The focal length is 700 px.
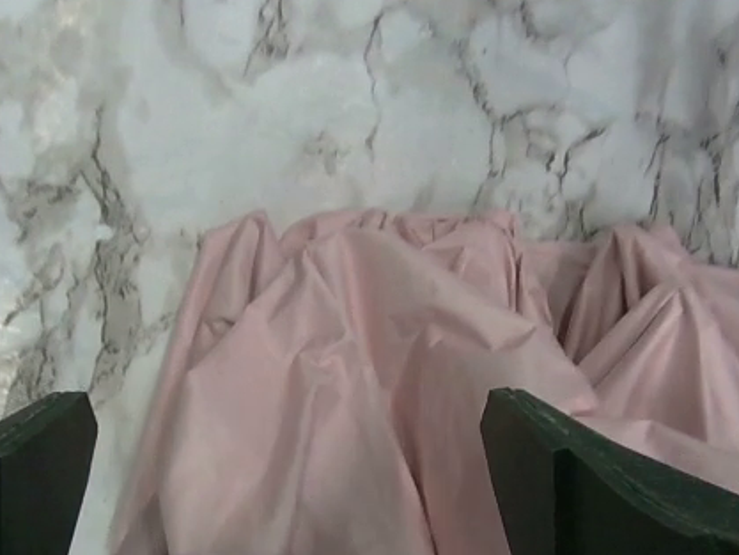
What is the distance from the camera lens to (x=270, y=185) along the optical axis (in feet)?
0.84

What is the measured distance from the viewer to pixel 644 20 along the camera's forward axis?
0.946 feet

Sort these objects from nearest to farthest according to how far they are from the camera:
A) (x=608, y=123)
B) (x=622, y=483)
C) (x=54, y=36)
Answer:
(x=622, y=483) → (x=54, y=36) → (x=608, y=123)

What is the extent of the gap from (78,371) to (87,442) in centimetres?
11.3

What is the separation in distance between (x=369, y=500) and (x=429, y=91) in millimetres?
156

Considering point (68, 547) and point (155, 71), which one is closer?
point (68, 547)

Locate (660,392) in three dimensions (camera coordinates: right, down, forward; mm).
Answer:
(87, 35, 214)

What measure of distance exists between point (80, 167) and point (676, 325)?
204 millimetres

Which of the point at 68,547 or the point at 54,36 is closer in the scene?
the point at 68,547

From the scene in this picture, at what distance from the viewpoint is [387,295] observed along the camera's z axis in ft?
0.71

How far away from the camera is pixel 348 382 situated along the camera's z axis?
0.673 feet

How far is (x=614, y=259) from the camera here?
0.835ft

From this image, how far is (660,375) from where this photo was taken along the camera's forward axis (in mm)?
216

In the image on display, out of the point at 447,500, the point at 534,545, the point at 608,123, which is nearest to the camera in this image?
the point at 534,545

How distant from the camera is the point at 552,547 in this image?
110mm

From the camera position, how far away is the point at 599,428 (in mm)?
185

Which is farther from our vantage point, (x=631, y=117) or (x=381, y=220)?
(x=631, y=117)

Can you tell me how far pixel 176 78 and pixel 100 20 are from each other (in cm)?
3.2

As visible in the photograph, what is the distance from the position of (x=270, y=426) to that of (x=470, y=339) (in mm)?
63

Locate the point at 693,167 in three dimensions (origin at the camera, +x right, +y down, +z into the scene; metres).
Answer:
(0.131, -0.044, 0.295)

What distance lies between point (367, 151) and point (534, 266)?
0.247ft

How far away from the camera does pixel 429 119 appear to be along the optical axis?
26.9 cm

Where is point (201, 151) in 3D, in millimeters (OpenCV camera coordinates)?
(-61, -45, 250)
